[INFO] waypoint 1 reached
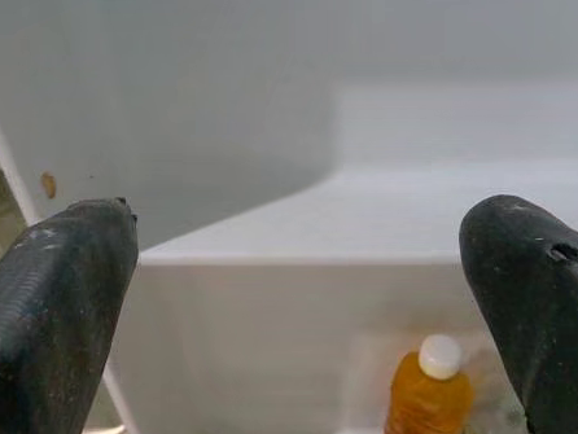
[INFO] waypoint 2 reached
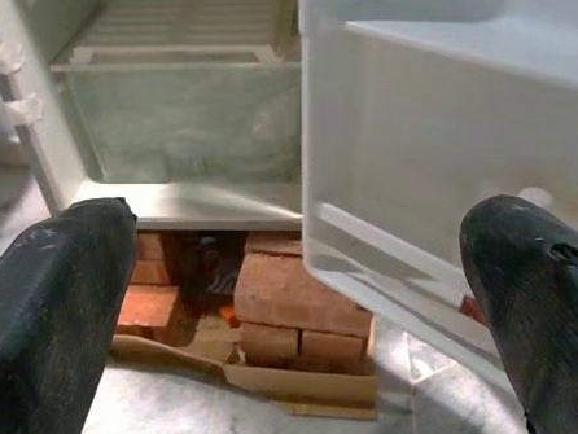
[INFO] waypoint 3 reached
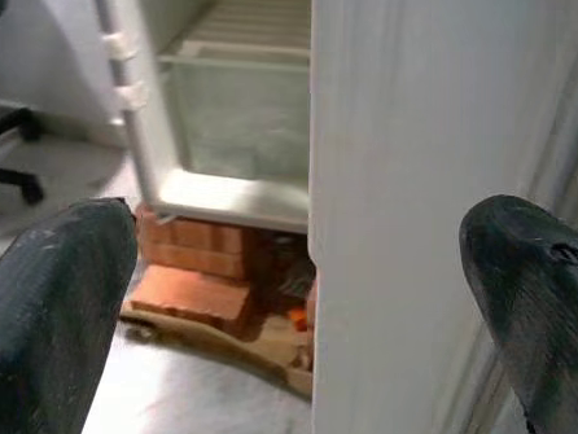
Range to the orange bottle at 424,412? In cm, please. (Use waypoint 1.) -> roughly 42.1 cm
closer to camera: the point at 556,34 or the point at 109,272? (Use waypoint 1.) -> the point at 109,272
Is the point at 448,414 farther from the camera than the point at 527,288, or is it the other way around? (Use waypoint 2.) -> the point at 448,414
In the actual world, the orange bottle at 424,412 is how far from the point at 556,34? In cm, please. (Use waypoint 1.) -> roughly 29.2 cm
